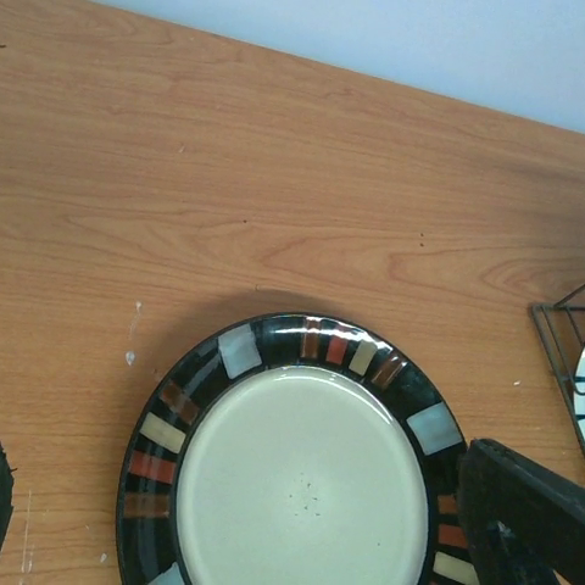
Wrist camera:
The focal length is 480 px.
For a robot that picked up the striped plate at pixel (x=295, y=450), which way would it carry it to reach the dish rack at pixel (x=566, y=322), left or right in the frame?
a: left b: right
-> b: right
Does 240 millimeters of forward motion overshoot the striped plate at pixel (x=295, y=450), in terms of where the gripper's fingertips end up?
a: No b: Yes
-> b: Yes
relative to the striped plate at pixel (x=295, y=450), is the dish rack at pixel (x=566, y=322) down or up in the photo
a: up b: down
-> a: up
